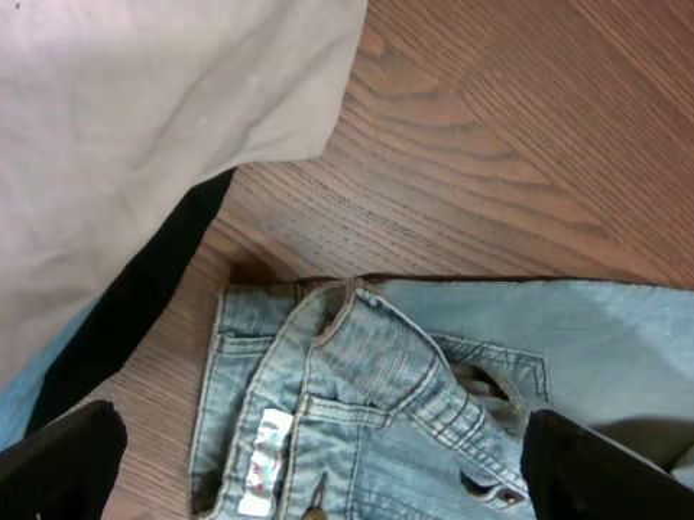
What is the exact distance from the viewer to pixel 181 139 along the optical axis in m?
0.196

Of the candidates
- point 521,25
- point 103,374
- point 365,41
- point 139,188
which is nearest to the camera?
point 139,188

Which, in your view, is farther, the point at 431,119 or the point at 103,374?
the point at 431,119

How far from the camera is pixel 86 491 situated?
0.265ft

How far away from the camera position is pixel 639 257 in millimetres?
320

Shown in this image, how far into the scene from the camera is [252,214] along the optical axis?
245 mm

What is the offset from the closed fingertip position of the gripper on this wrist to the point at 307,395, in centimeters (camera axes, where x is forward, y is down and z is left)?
(14.7, 3.6, 1.5)

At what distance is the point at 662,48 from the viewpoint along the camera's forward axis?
30.3 cm

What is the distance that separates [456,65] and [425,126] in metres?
0.038

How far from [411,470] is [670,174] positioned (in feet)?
0.839

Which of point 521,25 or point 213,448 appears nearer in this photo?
point 213,448

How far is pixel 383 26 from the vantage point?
0.252 metres

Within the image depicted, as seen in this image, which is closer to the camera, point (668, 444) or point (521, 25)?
point (521, 25)

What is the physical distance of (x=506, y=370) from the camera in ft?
0.973

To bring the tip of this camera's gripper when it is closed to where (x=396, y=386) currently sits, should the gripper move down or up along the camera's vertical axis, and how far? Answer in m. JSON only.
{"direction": "down", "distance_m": 0.027}

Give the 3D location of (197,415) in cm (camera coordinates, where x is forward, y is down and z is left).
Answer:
(24.5, 8.2, 8.0)

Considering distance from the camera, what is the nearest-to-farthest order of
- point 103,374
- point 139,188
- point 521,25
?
point 139,188
point 103,374
point 521,25

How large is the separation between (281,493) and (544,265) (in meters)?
0.206

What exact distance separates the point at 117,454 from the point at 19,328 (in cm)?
12.5

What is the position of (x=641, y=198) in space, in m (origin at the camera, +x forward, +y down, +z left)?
(0.314, -0.040, -0.192)

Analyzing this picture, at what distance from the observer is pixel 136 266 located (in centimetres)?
22.2

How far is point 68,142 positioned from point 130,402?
0.135m

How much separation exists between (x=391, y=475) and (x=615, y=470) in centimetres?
23.2

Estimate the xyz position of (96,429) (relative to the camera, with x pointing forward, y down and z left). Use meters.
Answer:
(0.083, 0.031, 0.046)

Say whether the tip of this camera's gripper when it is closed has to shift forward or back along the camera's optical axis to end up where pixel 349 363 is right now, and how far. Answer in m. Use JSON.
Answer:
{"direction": "forward", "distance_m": 0.130}

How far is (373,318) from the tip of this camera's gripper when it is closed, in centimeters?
12.9

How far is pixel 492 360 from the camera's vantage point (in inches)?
11.54
